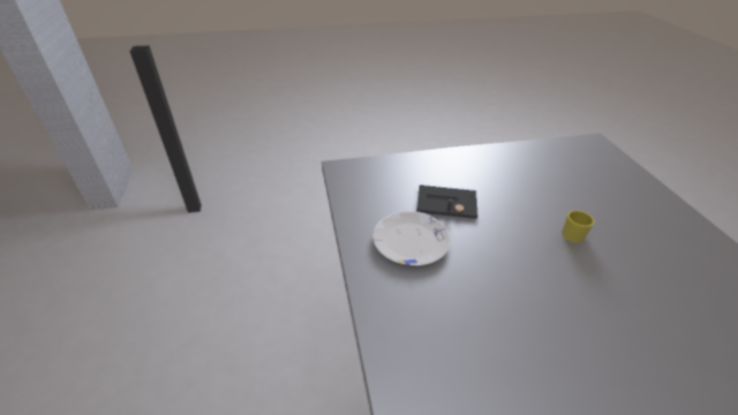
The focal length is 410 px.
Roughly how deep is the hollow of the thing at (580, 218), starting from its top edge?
About 0.045 m

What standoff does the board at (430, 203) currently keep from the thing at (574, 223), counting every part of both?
About 0.177 m

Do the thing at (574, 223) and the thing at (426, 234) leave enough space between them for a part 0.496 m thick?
Nope

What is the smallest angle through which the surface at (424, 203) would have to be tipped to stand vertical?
About 89°

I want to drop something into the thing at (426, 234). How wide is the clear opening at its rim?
About 0.152 m

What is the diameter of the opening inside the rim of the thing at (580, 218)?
About 0.045 m

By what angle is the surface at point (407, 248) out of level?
About 0°

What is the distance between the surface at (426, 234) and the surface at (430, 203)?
About 0.099 m

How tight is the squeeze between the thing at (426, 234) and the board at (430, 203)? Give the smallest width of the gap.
About 0.014 m

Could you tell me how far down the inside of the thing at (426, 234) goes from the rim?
About 0.010 m

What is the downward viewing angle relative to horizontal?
About 40°

